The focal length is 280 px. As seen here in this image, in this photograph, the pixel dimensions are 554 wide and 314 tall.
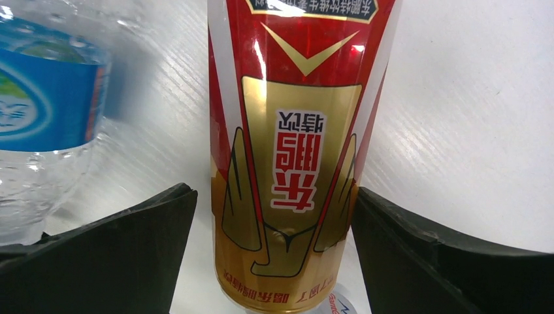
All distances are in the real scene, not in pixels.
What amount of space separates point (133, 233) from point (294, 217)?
5.5 cm

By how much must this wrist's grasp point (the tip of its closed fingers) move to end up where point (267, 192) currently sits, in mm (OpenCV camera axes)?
(0, -5, -46)

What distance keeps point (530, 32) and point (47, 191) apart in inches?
10.38

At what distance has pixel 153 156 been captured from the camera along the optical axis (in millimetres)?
167

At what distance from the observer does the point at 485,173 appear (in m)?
0.173

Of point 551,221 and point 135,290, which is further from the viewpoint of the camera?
point 551,221

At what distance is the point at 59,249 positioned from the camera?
0.204 feet

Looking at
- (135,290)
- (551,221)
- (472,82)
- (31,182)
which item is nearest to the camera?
(135,290)

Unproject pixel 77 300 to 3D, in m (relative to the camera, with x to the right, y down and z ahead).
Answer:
(-0.045, 0.033, 0.063)

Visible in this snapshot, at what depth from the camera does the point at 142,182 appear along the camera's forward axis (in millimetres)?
173

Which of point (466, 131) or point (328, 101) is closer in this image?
point (328, 101)

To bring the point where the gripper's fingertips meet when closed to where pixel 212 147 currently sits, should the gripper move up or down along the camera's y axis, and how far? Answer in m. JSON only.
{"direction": "up", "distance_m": 0.022}

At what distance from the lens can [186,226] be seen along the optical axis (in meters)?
0.138

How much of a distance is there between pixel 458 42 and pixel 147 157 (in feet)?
0.605

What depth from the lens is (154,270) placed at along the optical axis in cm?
10.1

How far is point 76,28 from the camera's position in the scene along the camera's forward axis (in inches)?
5.68

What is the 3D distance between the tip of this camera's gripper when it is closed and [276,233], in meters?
0.041

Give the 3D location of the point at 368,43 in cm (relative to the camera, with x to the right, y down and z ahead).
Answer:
(3.0, -3.5, 8.9)

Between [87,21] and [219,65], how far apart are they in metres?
0.099

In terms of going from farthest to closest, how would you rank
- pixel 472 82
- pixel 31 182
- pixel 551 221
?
pixel 551 221 > pixel 472 82 > pixel 31 182

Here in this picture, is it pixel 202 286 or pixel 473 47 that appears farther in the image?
pixel 202 286

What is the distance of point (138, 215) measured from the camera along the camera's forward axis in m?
0.097

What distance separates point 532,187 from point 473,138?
0.056 m

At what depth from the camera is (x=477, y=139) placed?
0.165 meters

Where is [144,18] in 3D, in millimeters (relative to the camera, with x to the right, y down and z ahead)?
(-67, -70, 143)

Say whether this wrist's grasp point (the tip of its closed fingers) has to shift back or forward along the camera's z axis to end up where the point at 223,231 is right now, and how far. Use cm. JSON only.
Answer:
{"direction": "back", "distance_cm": 2.8}

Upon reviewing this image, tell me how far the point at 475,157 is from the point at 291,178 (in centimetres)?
13.4
